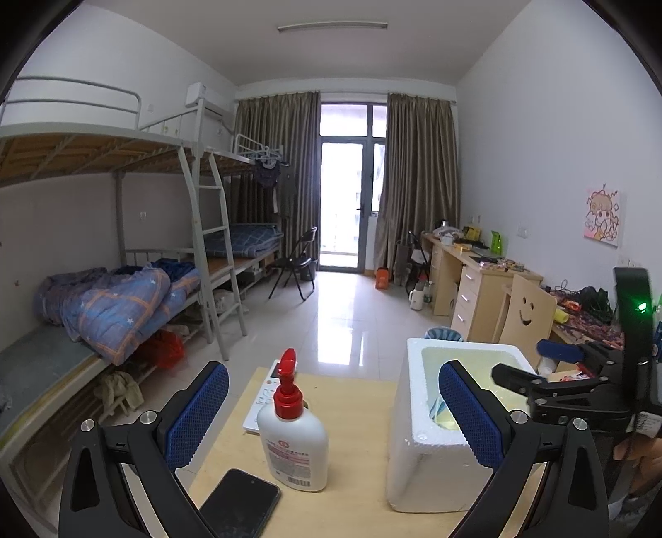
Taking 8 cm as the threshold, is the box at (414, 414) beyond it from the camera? Yep.
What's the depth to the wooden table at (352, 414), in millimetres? Roughly 376 mm from the viewpoint.
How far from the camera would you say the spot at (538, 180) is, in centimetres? Its depth is about 140.0 cm.
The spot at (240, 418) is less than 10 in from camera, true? Nope.
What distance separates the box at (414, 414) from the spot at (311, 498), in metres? 0.187 m
